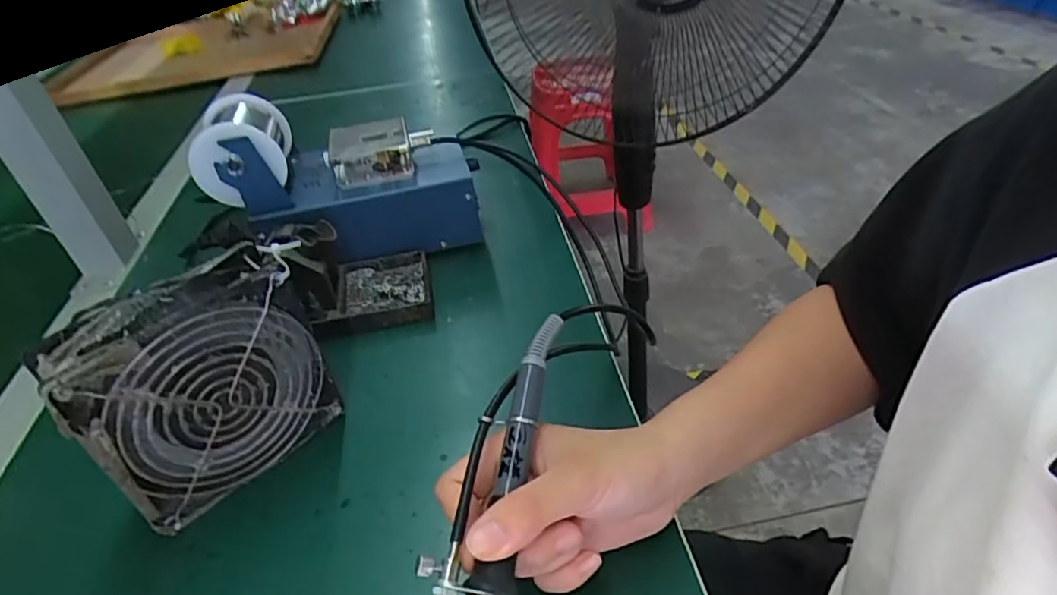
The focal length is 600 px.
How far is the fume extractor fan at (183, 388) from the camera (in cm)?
33.9
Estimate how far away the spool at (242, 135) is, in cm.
47.7
